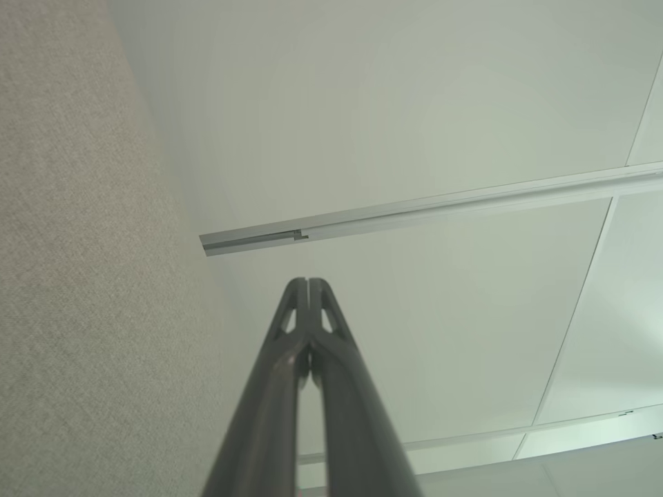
> Please tell me the depth of the surface at (185, 261) as seen from the camera. No need to be exact.
It's about 37 cm away.
> Does the surface at (631, 355) sit beyond the 240 cm mark from the camera? Return a boolean.
False
> Find the real distance, not the image one, between the surface at (505, 265) and the surface at (381, 239). No need to be exact.
About 34 cm, straight-line.
> I want the one farther from the camera, the surface at (505, 265) or the surface at (262, 91).
The surface at (505, 265) is further away.
> Now find how far the surface at (525, 362) is from the surface at (262, 91). No need to be exact.
About 112 cm apart.
